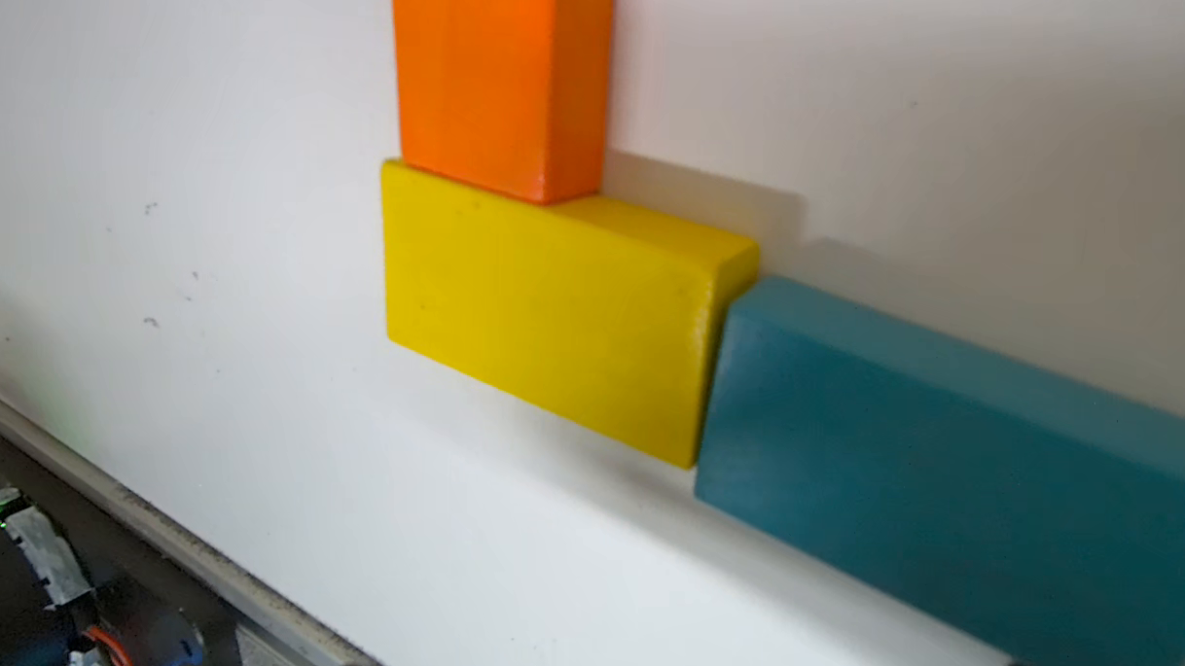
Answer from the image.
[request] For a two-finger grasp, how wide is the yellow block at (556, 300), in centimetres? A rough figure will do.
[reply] approximately 3 centimeters
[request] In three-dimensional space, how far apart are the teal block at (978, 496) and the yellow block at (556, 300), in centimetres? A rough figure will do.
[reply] approximately 6 centimeters
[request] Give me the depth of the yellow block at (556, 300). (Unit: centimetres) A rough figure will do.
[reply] approximately 10 centimeters
